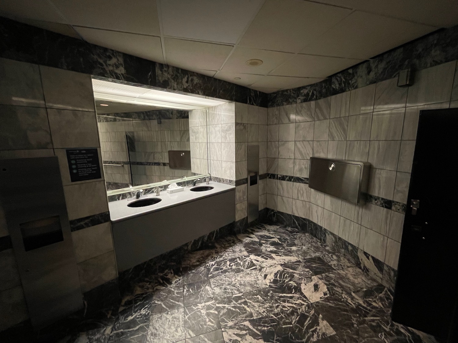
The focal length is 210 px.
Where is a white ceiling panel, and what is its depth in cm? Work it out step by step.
Pixel: (365, 36)
Endpoints: (301, 51), (434, 27)
Span in pixels = √((434 - 301)² + (51 - 27)²) = 135 px
Actual span ≈ 80.5 cm
Depth = focal length · actual span / span in pixels = 210 · 80.5 / 135 = 125.2 cm
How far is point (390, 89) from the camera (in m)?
1.487
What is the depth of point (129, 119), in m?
1.900
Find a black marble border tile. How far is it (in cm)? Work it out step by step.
Pixel: (89, 221)
Endpoints: (70, 226), (109, 216)
Span in pixels = √((109 - 70)² + (226 - 216)²) = 40 px
Actual span ≈ 26.0 cm
Depth = focal length · actual span / span in pixels = 210 · 26.0 / 40 = 136.5 cm
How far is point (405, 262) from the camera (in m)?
1.260
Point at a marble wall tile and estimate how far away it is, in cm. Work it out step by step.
Pixel: (67, 89)
Endpoints: (41, 76), (93, 102)
Span in pixels = √((93 - 41)² + (102 - 76)²) = 58 px
Actual span ≈ 33.7 cm
Depth = focal length · actual span / span in pixels = 210 · 33.7 / 58 = 122.0 cm
